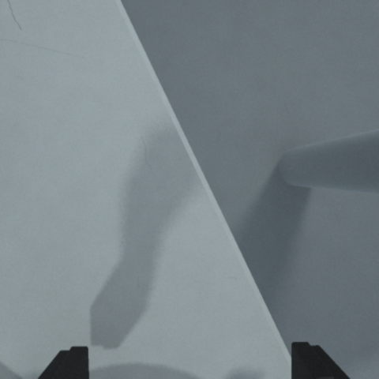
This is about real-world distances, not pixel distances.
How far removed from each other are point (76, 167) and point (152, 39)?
82.0 centimetres

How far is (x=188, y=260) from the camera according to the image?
0.14 metres

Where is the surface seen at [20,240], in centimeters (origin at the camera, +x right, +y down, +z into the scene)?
(-6.3, 1.9, 14.3)

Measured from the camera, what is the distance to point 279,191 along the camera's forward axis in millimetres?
913

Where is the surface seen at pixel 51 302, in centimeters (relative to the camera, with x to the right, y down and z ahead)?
(-5.2, 4.2, 14.4)

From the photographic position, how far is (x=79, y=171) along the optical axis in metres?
0.14

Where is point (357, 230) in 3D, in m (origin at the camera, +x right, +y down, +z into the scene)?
(0.394, 0.098, 0.923)

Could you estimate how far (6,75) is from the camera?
0.14 m

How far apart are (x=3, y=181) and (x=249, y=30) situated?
0.86 metres

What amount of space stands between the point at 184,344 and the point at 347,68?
2.983ft

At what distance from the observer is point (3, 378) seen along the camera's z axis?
145 mm

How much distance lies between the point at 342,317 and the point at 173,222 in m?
0.92

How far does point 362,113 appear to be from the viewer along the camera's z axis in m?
0.91

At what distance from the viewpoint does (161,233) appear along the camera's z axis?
14.5 cm

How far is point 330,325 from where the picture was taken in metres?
0.93

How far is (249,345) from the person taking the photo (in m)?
0.15
